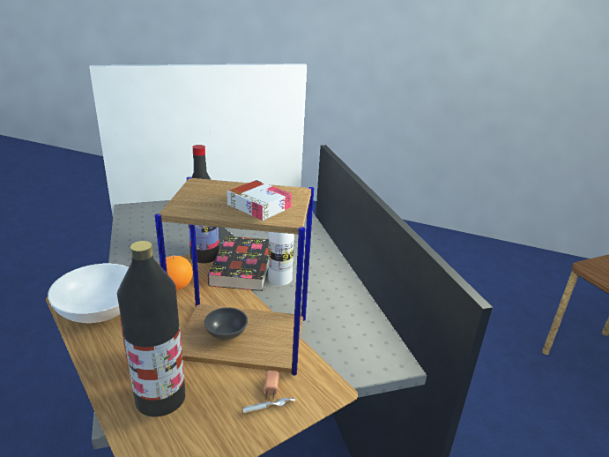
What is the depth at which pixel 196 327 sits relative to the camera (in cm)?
100.8

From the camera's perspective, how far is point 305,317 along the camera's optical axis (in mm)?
1063

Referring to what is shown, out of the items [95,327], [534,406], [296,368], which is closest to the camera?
[296,368]

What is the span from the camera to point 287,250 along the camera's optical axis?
114.3 cm

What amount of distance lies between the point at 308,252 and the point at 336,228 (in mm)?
620

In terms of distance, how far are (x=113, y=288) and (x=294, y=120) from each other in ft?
2.595

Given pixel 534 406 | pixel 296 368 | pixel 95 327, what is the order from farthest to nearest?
pixel 534 406 → pixel 95 327 → pixel 296 368

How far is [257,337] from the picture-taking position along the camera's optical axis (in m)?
0.992

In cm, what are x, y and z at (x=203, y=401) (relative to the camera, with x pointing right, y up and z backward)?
(-18.0, -30.7, -85.2)

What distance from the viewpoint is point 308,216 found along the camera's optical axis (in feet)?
3.105

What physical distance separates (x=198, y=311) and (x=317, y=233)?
19.35 inches

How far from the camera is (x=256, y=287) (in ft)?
3.789

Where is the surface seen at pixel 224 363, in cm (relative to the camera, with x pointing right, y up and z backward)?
(-15.5, -26.2, -93.3)

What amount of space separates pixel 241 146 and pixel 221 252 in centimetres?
46.6

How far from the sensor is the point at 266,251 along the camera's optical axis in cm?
125.2

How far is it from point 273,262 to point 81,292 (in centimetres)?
44.3

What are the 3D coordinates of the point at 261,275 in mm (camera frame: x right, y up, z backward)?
(-103, -113, -1154)

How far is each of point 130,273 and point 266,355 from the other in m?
0.348

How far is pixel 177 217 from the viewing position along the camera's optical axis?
2.598ft

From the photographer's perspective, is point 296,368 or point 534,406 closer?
point 296,368

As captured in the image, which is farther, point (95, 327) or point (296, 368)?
point (95, 327)

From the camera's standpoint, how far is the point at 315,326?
1053 millimetres
